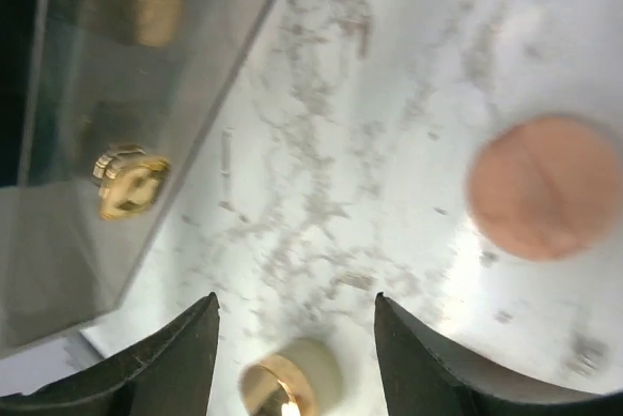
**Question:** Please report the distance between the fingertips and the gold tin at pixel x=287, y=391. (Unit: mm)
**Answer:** 128 mm

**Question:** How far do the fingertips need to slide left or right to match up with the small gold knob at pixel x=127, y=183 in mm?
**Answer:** 66 mm left

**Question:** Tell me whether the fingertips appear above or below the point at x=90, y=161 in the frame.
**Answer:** below

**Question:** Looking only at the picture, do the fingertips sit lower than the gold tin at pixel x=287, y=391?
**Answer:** no

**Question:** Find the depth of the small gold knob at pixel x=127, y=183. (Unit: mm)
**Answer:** 164 mm

